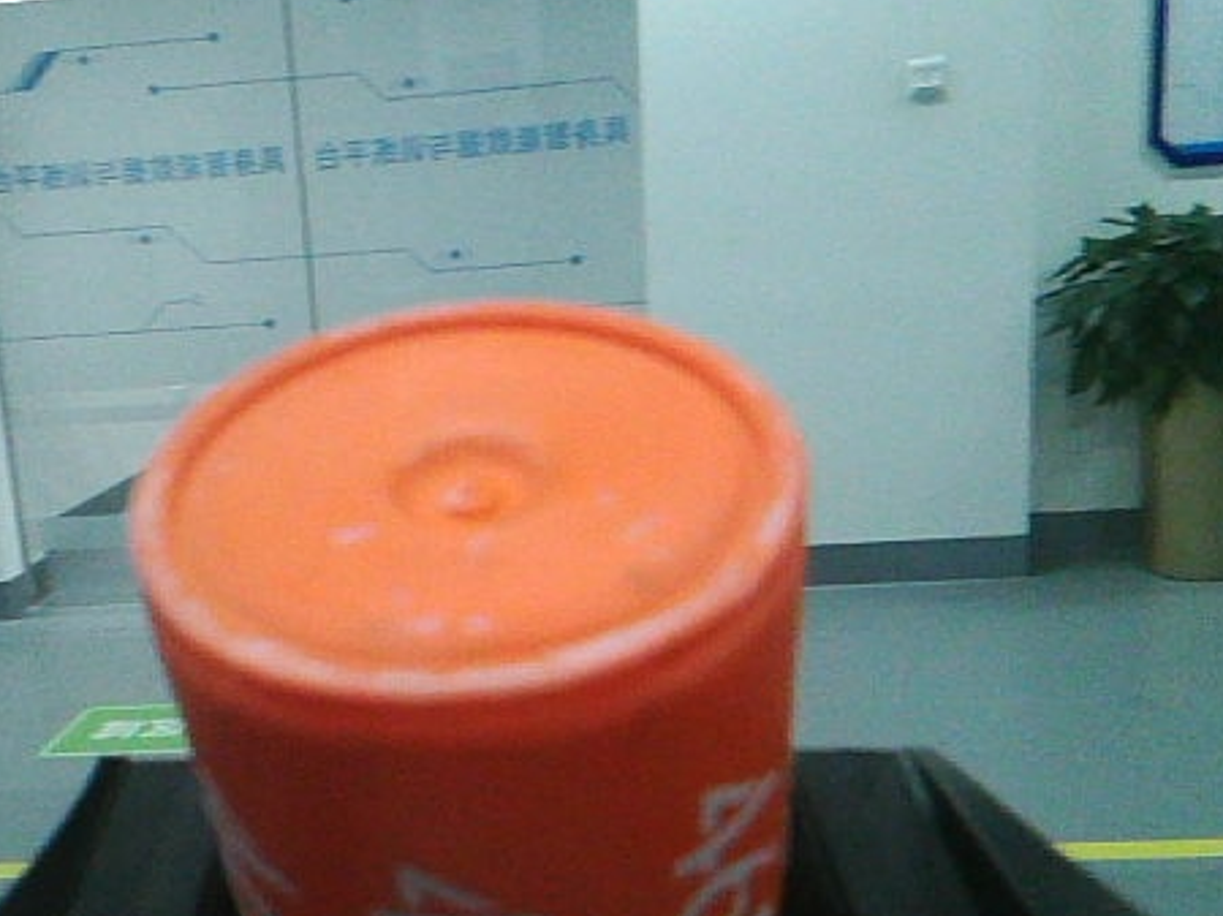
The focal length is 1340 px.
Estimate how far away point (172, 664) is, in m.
0.084
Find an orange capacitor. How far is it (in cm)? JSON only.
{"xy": [476, 689], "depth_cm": 7.5}
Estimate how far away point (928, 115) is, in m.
3.182
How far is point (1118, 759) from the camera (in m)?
2.301
